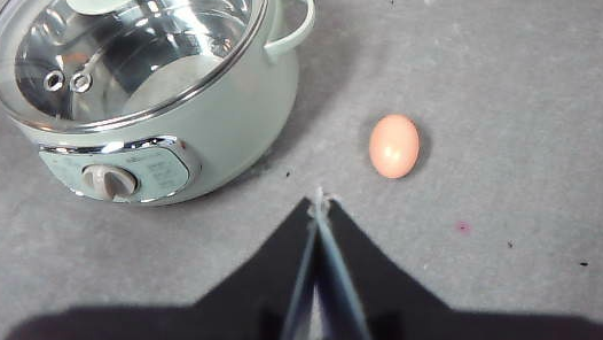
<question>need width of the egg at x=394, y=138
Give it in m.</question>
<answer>Around 0.041 m, I'd say.</answer>
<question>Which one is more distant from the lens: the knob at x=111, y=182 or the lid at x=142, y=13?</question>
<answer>The farther one is the lid.</answer>
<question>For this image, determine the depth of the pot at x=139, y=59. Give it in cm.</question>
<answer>53.9 cm, roughly.</answer>
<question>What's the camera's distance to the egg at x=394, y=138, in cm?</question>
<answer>Its depth is about 43.0 cm.</answer>
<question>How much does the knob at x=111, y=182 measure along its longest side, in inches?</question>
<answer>My estimate is 1.6 in.</answer>
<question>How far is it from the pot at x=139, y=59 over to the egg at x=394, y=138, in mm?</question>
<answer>About 284 mm.</answer>
